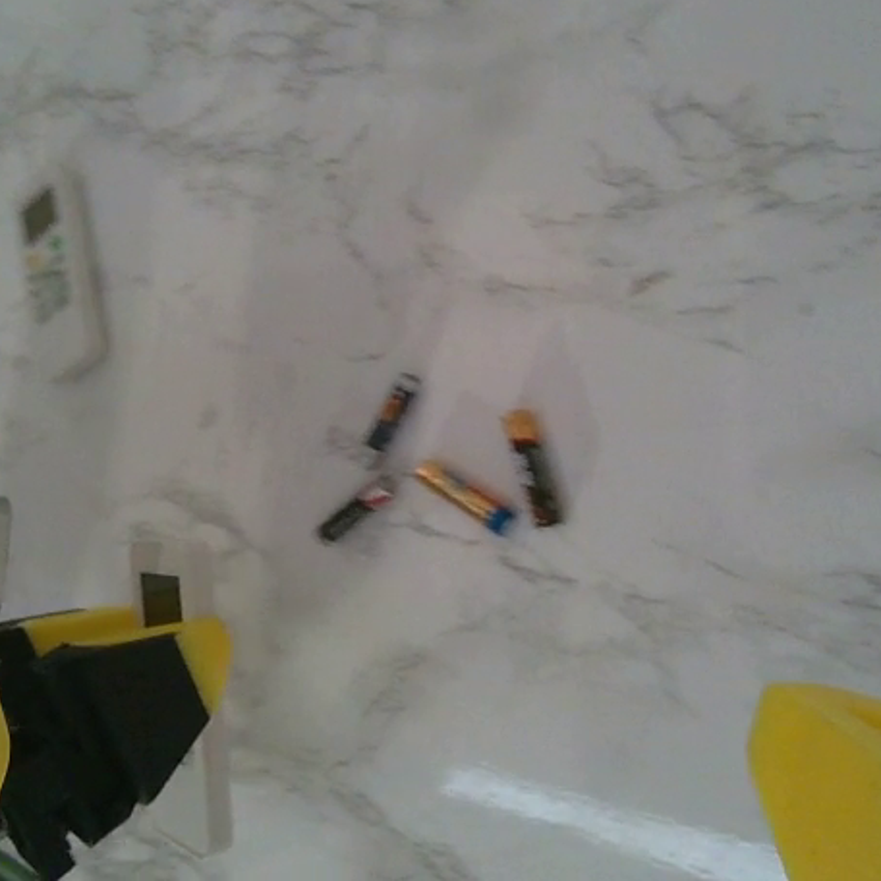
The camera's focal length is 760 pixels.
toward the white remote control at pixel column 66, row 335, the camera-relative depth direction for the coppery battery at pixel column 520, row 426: farther
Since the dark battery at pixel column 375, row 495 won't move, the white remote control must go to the right in the image to meet it.
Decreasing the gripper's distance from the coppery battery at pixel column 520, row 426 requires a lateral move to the right.
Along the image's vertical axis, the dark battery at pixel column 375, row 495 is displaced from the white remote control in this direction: down.
